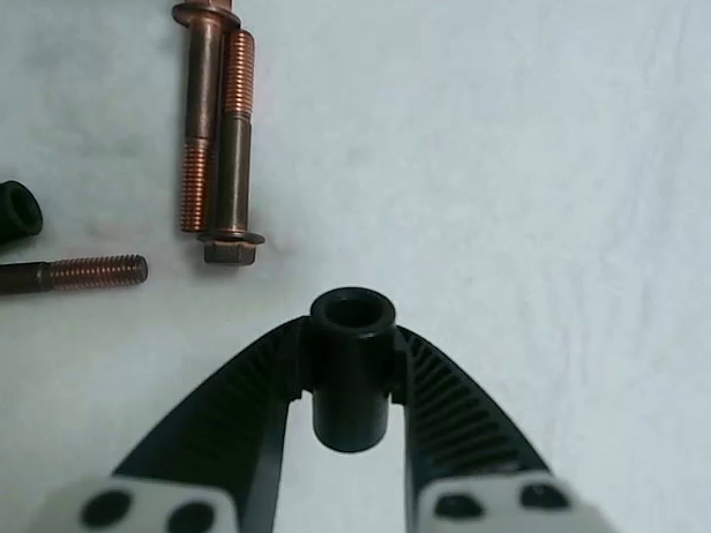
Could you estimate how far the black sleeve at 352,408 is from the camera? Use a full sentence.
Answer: In this image, the depth of the black sleeve at 352,408 is roughly 12.8 cm.
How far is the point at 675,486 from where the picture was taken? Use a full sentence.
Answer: From where the picture was taken, the point at 675,486 is about 17.6 cm away.
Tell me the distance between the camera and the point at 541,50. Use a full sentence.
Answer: The point at 541,50 has a depth from the camera of 17.4 cm.
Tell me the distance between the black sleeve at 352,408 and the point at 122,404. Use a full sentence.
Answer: Measured point to point, the black sleeve at 352,408 and the point at 122,404 are 8.4 cm apart.
